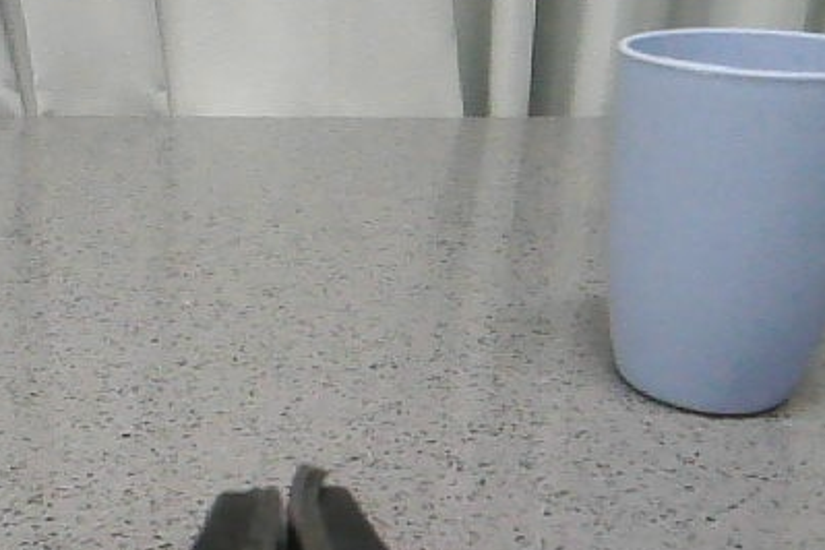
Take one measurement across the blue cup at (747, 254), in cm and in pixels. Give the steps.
Real size ≈ 12.0 cm
Opposite edges: (731, 415), (771, 30)
Size in the image = √((771 − 731)² + (415 − 30)²) = 387 px
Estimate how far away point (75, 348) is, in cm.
35.3
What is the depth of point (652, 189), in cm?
28.7
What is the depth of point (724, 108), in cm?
26.2
